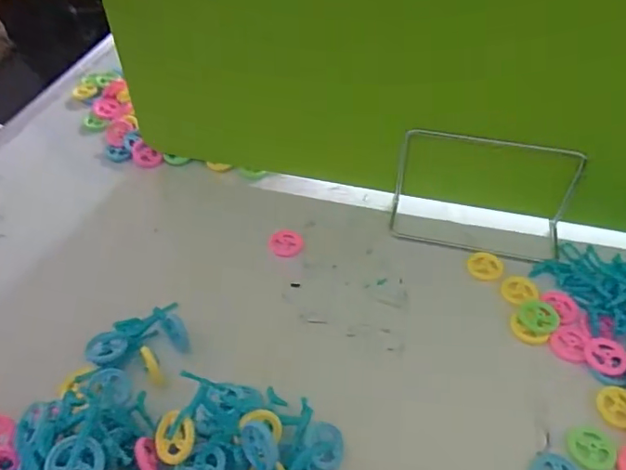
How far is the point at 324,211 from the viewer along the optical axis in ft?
1.639

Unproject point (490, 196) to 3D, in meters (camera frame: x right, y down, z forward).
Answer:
(0.186, -0.040, 0.550)

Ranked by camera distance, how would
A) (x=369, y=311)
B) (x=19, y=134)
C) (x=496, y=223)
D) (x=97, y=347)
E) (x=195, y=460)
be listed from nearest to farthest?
(x=195, y=460), (x=97, y=347), (x=369, y=311), (x=496, y=223), (x=19, y=134)

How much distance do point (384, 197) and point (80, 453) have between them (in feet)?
1.115

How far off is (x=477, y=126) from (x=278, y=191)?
212 mm

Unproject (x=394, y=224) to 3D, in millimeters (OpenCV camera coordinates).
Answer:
(75, -10, 488)

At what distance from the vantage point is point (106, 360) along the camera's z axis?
0.376 meters

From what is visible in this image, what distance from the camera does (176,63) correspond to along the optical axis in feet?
1.593

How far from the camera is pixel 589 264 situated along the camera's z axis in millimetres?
436

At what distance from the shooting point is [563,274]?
0.440 m

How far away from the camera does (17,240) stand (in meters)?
0.483

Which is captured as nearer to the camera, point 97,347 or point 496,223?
point 97,347

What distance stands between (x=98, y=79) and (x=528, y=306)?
0.547 meters

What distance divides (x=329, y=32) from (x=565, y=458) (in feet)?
1.323

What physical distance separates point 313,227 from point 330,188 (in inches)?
2.39

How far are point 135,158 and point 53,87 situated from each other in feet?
0.690

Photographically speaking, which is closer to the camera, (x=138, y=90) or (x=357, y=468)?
(x=357, y=468)

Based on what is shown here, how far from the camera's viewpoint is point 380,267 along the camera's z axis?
45.6 centimetres

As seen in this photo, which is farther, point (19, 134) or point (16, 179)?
point (19, 134)

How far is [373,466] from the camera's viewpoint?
34.2cm

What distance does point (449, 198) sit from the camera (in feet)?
1.814

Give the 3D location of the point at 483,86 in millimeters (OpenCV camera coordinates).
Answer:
(172, -149, 529)

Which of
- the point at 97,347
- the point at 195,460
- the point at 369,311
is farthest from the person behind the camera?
the point at 369,311
